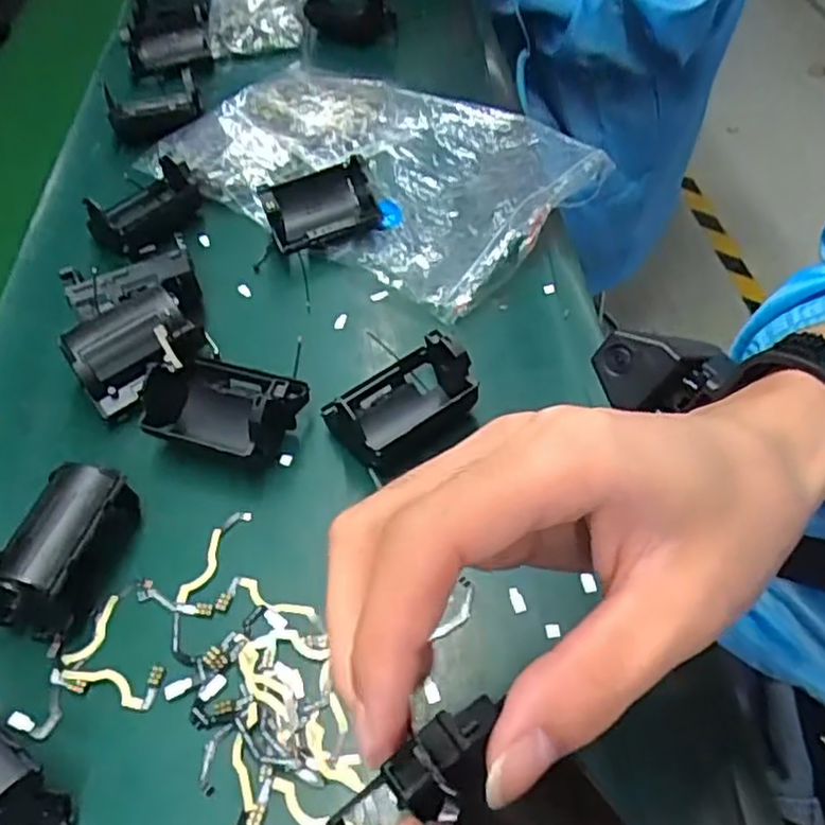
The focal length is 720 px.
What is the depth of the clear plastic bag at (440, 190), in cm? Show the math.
Endpoints: (136, 163), (610, 169)
Physical size ≈ 33.2 cm
Apparent size = sqrt((610 - 136)^2 + (169 - 163)^2) = 474 px
Distance from the camera = focal length * physical size / apparent size = 720 * 33.2 / 474 = 50.4 cm
